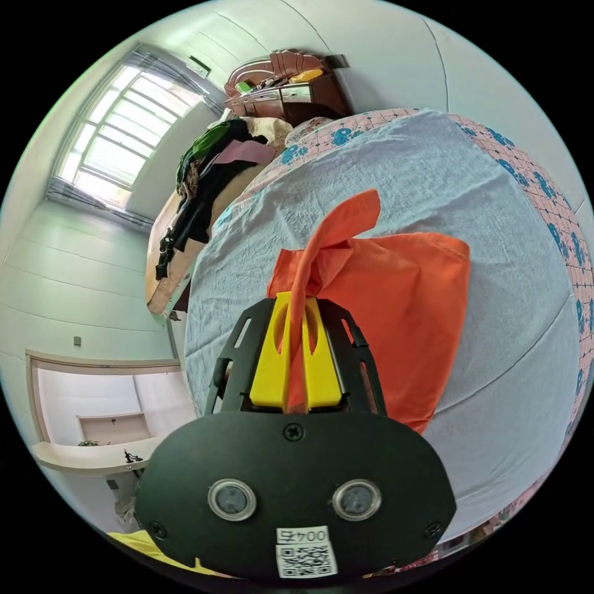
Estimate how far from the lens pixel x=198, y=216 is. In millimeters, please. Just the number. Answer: 902
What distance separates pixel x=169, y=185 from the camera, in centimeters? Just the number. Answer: 159.3
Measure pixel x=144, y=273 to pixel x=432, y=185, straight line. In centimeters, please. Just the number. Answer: 255.8
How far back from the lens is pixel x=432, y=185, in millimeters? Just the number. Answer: 179
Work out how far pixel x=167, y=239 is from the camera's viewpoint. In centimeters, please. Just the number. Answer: 107.7
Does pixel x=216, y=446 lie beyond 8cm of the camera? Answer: no
